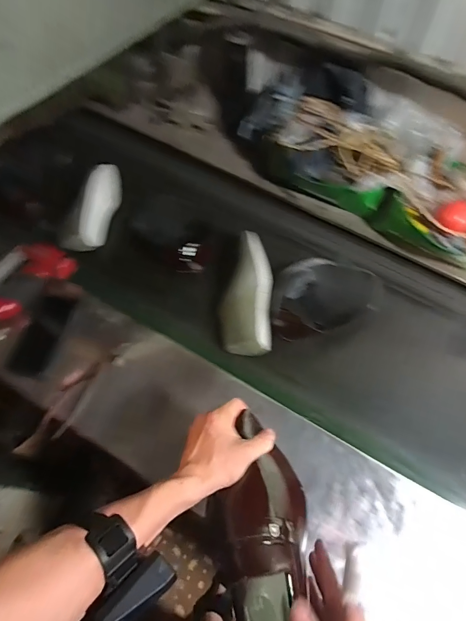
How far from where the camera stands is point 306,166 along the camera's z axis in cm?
83.7

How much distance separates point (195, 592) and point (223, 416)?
1.029 m

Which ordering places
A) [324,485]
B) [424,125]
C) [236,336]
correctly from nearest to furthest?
1. [324,485]
2. [236,336]
3. [424,125]

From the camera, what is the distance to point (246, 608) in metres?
0.351

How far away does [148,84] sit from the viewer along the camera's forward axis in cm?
112.0

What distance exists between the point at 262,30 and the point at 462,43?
1.444ft

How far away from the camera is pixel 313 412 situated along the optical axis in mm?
702

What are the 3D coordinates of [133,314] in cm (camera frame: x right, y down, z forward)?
(-23.0, 1.5, 87.5)

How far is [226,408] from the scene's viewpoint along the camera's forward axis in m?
0.453

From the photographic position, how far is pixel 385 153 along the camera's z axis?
796mm

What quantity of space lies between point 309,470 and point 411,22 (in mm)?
864

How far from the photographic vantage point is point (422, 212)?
2.614ft

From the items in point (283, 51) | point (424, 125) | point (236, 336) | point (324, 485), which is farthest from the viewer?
point (283, 51)

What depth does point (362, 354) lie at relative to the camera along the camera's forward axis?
70.2cm

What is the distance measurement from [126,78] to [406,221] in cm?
86.9

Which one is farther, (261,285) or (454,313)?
(454,313)

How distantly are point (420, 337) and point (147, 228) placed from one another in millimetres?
676

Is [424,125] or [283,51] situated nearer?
[424,125]

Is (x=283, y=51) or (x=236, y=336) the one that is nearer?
(x=236, y=336)

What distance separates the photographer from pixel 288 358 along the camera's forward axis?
0.735 metres

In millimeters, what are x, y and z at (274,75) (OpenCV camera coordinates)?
(113, -593, 955)

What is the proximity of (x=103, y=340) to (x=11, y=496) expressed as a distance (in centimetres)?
55.0

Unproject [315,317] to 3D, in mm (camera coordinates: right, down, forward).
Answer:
(177, 18, 744)
